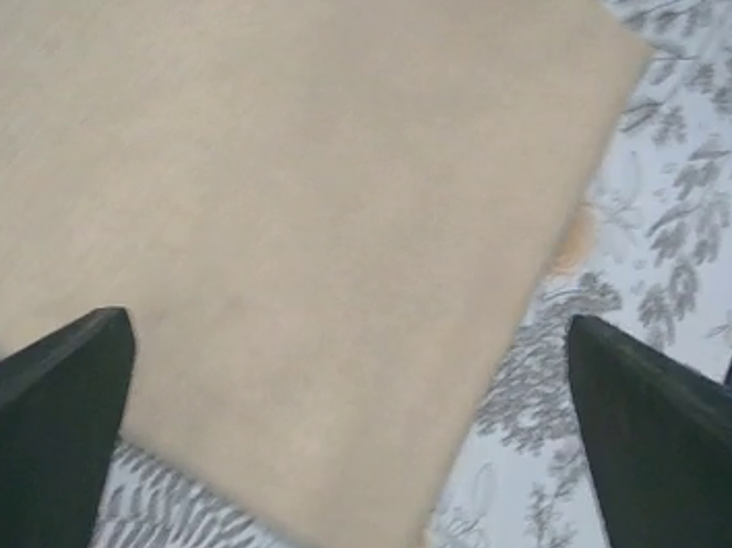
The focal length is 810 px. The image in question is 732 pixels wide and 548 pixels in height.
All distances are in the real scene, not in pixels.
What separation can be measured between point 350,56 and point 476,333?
0.12 m

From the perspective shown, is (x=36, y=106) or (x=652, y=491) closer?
(x=652, y=491)

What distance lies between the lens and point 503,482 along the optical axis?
0.32 metres

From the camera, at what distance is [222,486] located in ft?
0.94

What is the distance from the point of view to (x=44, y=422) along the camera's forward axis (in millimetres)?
110

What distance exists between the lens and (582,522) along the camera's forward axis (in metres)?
0.33

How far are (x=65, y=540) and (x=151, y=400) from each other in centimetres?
16.3

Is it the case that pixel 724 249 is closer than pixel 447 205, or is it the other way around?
pixel 447 205

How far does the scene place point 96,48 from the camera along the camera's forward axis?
0.925 feet

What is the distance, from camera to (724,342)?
365 millimetres

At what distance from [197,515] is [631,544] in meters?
0.20

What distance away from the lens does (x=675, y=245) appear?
36.0cm

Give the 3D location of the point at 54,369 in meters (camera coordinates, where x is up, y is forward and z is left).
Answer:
(-0.013, 0.113, 0.044)

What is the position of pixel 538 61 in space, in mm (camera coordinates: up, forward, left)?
(91, 343, -74)

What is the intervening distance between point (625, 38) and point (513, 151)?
0.268 ft

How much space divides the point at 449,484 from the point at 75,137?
0.618 ft

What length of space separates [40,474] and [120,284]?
0.578ft

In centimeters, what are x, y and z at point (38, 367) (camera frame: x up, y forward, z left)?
(-1.3, 11.1, 4.5)

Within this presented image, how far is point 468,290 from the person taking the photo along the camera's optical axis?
0.32 meters

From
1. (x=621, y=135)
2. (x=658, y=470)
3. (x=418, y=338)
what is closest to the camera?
(x=658, y=470)

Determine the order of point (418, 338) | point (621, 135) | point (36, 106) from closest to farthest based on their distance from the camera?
1. point (36, 106)
2. point (418, 338)
3. point (621, 135)

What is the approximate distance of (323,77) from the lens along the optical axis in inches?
12.19

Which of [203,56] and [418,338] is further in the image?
[418,338]
